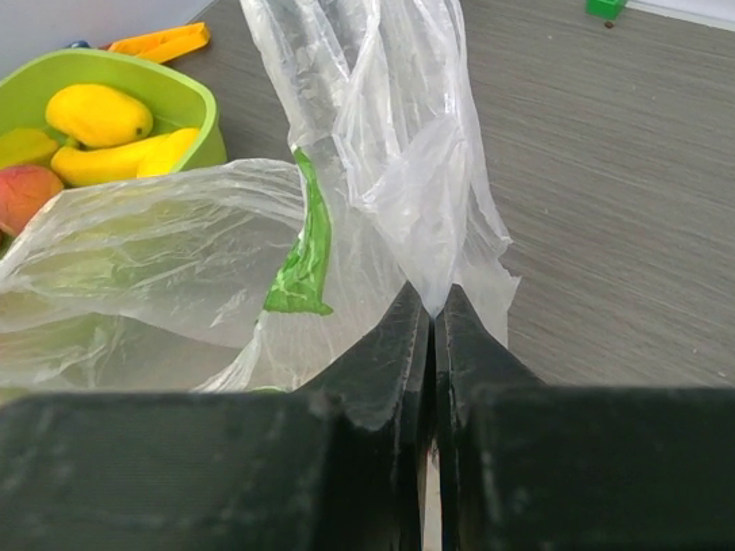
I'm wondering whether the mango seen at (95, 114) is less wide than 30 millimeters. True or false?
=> False
